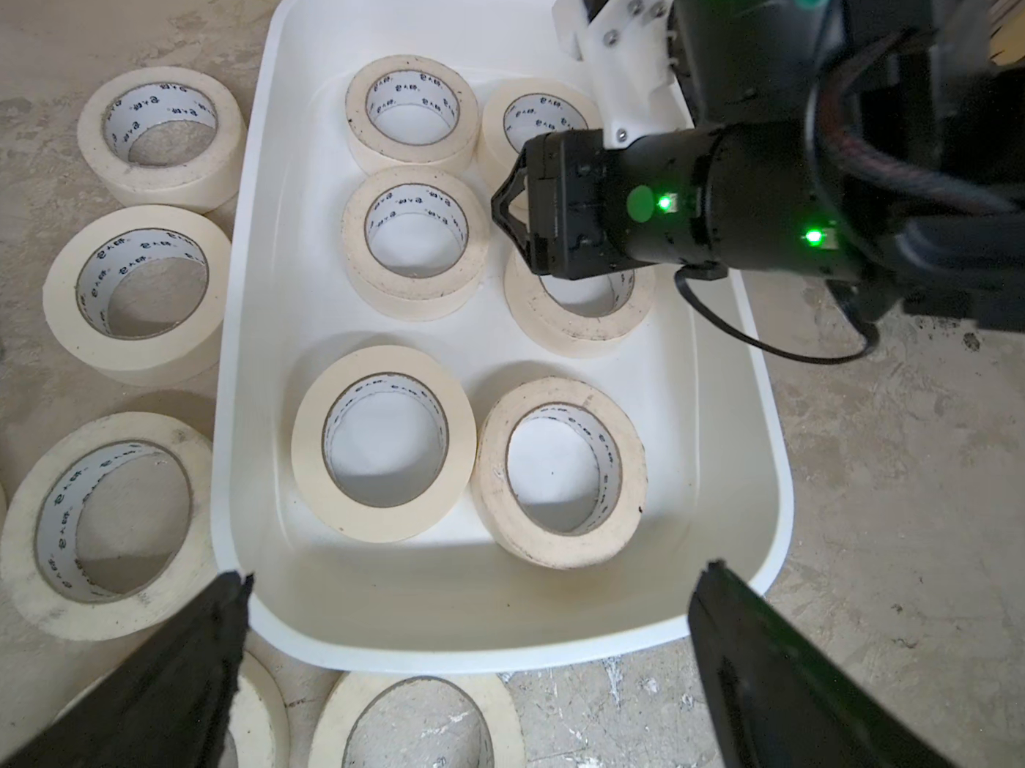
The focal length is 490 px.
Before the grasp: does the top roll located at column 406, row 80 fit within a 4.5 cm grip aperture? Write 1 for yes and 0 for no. 0
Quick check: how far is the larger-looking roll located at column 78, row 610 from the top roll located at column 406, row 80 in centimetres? 41.5 cm
